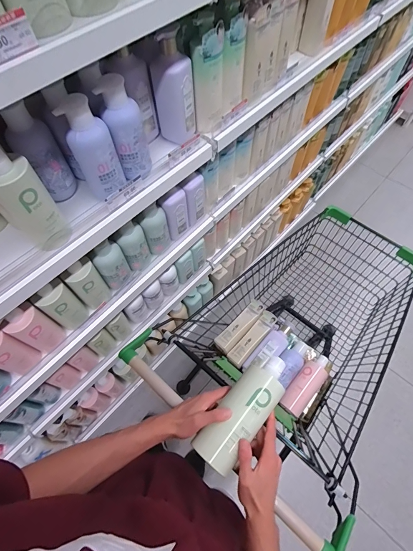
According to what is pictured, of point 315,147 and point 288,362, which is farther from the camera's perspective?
point 315,147

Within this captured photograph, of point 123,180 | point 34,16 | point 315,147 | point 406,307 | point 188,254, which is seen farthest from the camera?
point 315,147

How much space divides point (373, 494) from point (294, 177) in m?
1.444

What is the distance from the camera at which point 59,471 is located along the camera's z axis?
0.414 meters

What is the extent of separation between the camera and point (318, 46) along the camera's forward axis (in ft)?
3.142

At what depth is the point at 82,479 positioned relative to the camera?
42.7cm

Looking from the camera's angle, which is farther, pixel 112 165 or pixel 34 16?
pixel 112 165

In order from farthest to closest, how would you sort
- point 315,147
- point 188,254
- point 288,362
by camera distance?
point 315,147 > point 188,254 > point 288,362

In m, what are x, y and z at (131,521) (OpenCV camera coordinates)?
(-0.092, 0.299, 0.373)

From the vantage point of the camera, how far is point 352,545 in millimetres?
1211

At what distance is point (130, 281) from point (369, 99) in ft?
5.531

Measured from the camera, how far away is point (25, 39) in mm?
379

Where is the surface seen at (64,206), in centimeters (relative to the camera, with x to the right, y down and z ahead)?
(-32.2, -15.6, 69.3)

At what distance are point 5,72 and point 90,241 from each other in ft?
1.085

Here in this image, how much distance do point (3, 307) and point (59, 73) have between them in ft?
1.377

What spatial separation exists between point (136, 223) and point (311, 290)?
2.474 feet

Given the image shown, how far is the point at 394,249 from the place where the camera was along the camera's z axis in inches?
39.75

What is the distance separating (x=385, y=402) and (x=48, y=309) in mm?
1471

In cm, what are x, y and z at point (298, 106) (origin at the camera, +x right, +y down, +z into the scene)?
(32.3, -59.4, 107.5)

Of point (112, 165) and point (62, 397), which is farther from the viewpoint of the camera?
point (62, 397)

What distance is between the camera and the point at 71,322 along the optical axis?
2.678ft

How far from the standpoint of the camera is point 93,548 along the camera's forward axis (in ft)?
0.992

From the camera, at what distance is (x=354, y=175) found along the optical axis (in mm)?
2089
